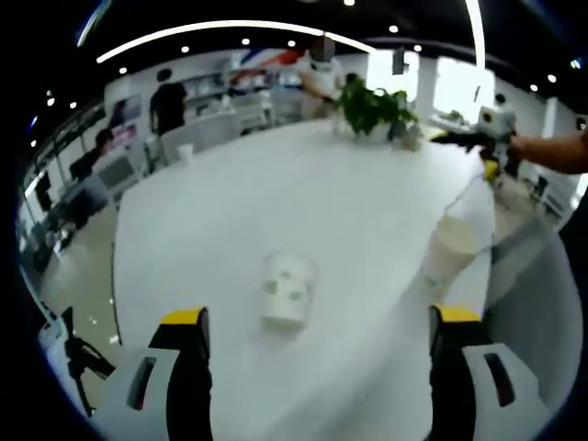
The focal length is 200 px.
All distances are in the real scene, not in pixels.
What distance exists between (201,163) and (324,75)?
124.8 centimetres

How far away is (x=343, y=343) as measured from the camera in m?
0.212

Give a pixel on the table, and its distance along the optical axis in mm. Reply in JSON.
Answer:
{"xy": [276, 193], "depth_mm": 485}

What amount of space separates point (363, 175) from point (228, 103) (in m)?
3.821

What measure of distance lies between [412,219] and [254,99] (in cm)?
307.4

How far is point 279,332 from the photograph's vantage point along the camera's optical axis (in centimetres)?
22.4

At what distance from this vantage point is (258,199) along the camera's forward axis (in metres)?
0.465

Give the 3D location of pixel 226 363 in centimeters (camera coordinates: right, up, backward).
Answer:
(-11.1, -17.2, -18.3)

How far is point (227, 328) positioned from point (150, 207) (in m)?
0.519

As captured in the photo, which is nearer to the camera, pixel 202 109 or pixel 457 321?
pixel 457 321

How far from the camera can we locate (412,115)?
70.0 cm

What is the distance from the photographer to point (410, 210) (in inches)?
16.78

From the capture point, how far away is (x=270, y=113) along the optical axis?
103.05 inches

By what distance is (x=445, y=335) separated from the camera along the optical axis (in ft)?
0.211

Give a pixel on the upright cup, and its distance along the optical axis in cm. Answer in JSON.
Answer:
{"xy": [450, 249], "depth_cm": 19.5}

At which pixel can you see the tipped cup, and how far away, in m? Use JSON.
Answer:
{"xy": [288, 290], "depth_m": 0.224}

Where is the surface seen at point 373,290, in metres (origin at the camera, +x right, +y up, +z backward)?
(0.088, -0.096, -0.271)

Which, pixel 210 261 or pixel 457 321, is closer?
pixel 457 321

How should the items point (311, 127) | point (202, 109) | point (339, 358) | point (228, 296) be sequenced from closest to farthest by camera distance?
point (339, 358), point (228, 296), point (311, 127), point (202, 109)

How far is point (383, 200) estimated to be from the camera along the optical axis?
45.8 cm
